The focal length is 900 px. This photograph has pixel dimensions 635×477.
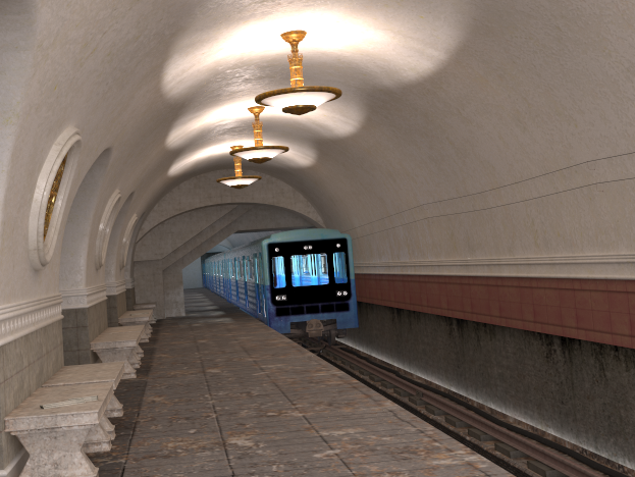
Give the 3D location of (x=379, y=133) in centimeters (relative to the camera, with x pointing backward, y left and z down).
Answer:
(-1462, -100, -170)

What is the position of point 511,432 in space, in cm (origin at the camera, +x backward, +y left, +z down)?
(-1091, -226, 227)

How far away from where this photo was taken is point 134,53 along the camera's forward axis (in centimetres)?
780

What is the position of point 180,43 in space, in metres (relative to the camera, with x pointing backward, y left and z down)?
(-8.86, 1.36, -1.94)

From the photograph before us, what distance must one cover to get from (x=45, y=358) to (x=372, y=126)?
8025 mm

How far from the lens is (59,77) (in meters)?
6.09

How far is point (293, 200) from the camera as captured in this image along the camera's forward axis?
24843mm

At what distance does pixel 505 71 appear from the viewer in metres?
9.57

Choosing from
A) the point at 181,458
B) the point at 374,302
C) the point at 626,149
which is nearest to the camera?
the point at 181,458

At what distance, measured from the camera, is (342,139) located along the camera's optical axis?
53.9 ft

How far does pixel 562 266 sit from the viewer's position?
10.6 meters

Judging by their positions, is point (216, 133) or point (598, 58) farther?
point (216, 133)

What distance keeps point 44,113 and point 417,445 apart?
3556 mm

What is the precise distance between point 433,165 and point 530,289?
9.71ft

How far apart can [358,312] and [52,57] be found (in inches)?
702

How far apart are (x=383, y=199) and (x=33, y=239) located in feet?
37.0

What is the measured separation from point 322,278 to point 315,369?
32.6ft

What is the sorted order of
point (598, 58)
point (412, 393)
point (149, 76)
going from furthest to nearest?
point (412, 393), point (149, 76), point (598, 58)

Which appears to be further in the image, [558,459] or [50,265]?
[558,459]

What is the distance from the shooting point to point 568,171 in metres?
9.85

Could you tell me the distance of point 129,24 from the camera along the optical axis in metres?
6.90

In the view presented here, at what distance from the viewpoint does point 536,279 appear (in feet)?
37.3

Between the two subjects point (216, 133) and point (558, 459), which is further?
point (216, 133)
